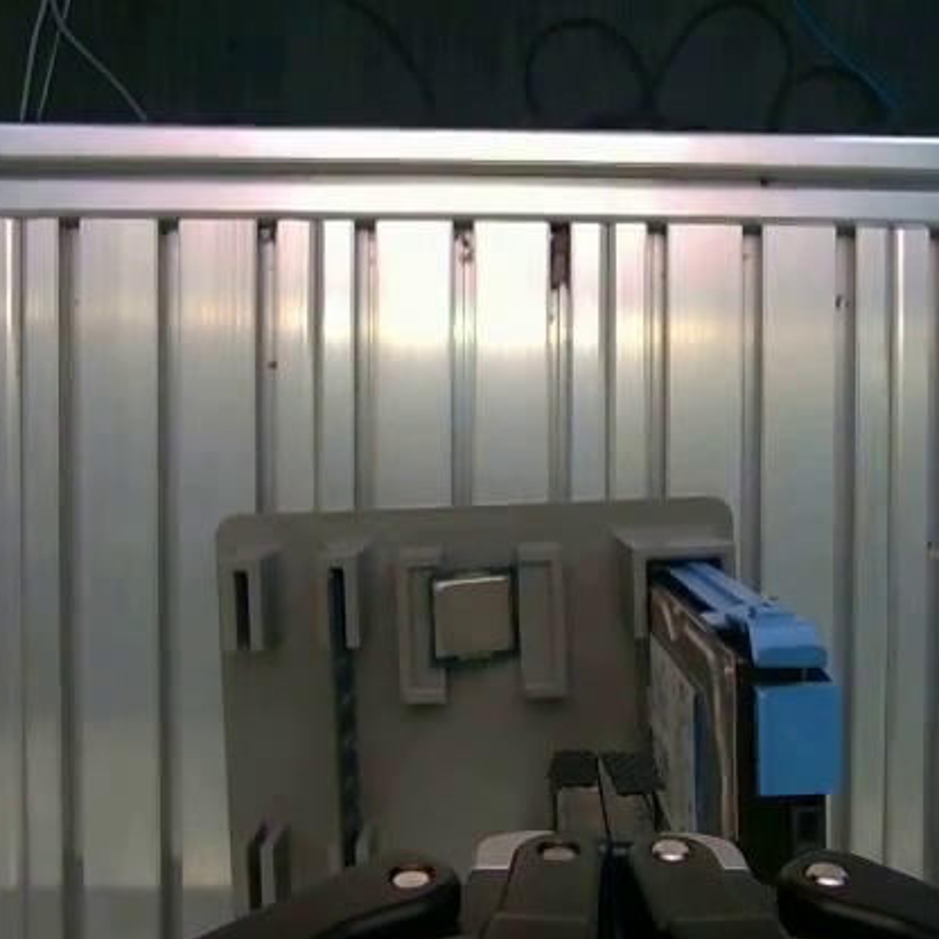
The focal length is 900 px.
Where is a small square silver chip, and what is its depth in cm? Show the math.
Pixel: (472, 617)
Edges: (472, 574), (472, 660)
Apparent size = 660 − 574 = 86 px
Real size ≈ 3.4 cm
Depth = focal length × real size / apparent size = 900 × 3.4 / 86 = 35.6 cm
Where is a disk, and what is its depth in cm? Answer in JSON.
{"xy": [698, 694], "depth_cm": 25.1}
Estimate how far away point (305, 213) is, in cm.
36.4
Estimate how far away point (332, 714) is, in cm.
33.2
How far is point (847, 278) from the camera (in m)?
0.379
